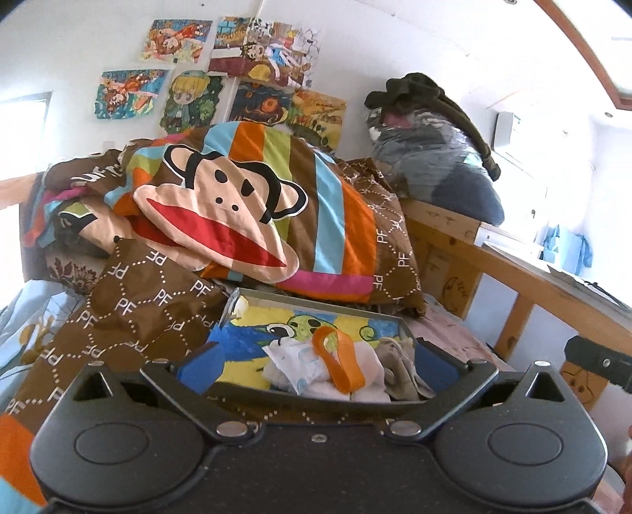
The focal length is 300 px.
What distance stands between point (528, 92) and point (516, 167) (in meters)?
0.635

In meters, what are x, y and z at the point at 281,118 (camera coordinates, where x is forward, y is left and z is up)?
(1.251, 0.181, 0.726)

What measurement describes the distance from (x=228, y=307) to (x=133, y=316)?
17.1cm

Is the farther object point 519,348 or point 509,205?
point 509,205

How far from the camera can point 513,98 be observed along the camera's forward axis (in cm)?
143.8

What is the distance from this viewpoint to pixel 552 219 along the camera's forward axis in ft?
6.024

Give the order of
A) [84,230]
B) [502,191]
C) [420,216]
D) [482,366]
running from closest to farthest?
1. [482,366]
2. [84,230]
3. [420,216]
4. [502,191]

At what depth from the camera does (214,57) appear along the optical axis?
3.610ft

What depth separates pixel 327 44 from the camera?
46.70 inches

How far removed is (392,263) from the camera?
0.649 metres

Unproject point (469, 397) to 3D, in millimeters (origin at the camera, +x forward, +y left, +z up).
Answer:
(69, -42, -35)

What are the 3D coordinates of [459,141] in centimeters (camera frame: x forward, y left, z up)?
(104.4, -57.9, 54.5)

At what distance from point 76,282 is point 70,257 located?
0.052 meters

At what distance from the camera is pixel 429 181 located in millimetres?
1037

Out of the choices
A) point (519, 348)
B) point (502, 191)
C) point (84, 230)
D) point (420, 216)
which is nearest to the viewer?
point (84, 230)

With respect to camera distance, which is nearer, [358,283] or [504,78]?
[358,283]

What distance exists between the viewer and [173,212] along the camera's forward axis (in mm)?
490

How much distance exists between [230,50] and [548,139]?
87.50 inches

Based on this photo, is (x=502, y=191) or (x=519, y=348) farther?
(x=502, y=191)

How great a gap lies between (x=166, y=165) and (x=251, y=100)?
3.018 feet

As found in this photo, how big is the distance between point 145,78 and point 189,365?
1562mm

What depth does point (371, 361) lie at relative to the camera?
416 mm

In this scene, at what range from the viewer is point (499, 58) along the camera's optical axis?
131.4 centimetres
